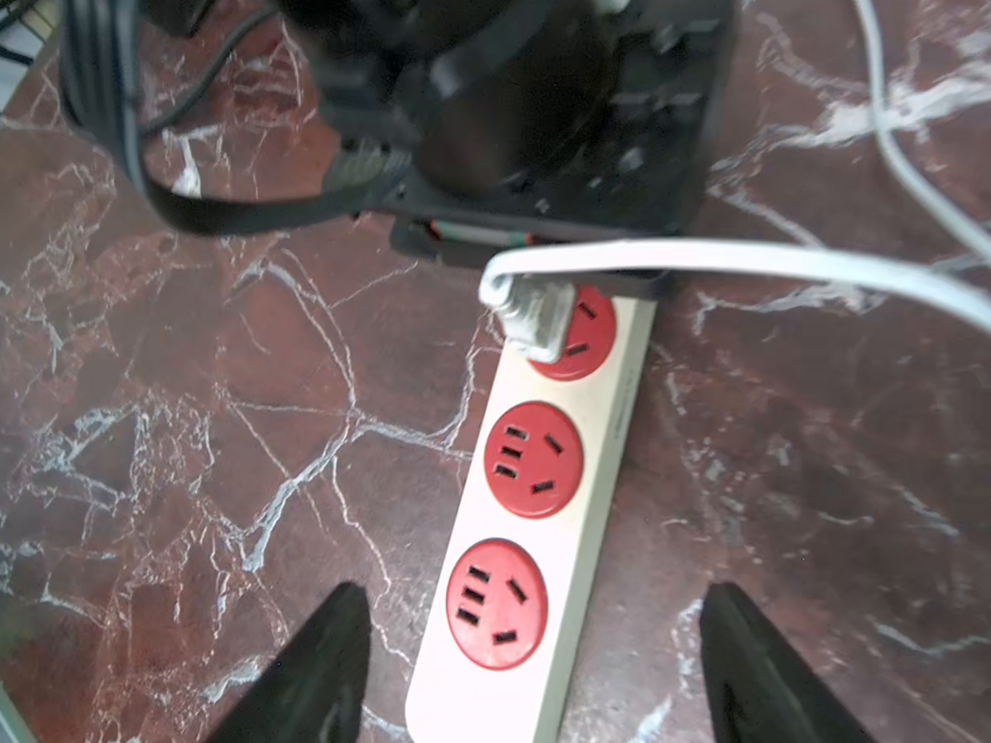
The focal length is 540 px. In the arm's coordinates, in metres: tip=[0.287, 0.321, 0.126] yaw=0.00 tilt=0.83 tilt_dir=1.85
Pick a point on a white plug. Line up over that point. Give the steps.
White plug: pixel (538, 317)
Where the gripper would land: (627, 555)
Offset right in the image ≈ -0.018 m
Offset up in the image ≈ 0.070 m
Image right, in the arm's axes = (cos(yaw), sin(yaw)) = (cos(0.00), sin(0.00)) = (1.000, 0.000)
Image up, in the arm's axes = (-sin(yaw), cos(yaw)) = (0.000, 1.000)
Move = offset right · image right + offset up · image up = -0.018 · (1.000, 0.000) + 0.070 · (0.000, 1.000) = (-0.018, 0.070) m
Target = tip + move = (0.287, 0.321) + (-0.018, 0.070) = (0.269, 0.391) m
Distance to move = √((-0.018)² + 0.070²) = 0.072 m
Already lined up (within 0.02 m)? 0.072 ≥ 0.02, so no
